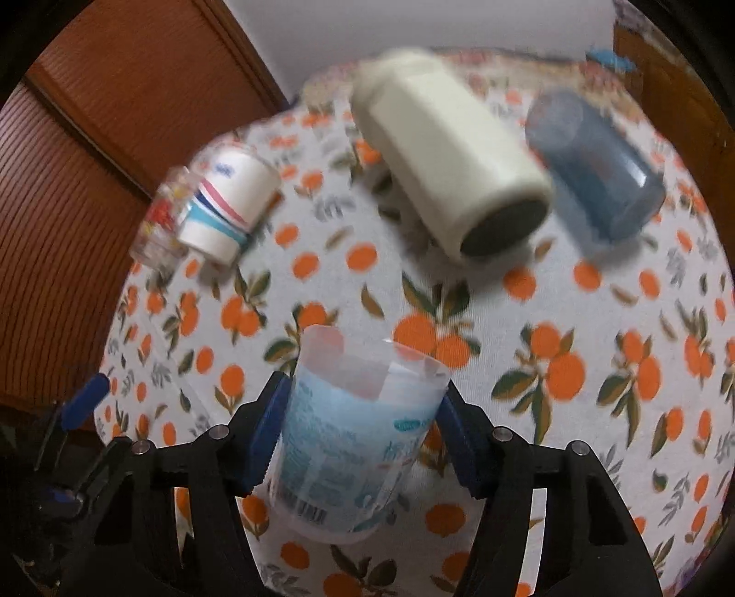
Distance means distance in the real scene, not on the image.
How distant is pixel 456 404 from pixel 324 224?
0.159 meters

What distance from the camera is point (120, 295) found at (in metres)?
0.565

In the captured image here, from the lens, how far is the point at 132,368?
22.1 centimetres

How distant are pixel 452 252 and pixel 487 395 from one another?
75 millimetres

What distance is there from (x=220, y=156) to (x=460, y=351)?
223mm

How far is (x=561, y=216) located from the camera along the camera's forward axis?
149mm

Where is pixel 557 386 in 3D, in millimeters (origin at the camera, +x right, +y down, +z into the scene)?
(103, 43, 116)

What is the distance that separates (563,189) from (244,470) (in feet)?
0.789

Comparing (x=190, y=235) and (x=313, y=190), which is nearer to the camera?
(x=190, y=235)

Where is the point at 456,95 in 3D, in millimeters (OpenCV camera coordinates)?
(51, -111, 114)

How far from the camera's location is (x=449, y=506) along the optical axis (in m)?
0.110

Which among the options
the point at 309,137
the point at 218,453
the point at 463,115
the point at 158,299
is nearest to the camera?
the point at 218,453

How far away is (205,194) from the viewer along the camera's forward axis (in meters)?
0.181

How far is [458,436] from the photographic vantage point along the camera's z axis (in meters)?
0.079

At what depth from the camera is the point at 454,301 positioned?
0.152 meters

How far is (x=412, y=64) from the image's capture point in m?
0.126

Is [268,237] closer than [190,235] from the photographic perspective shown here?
No
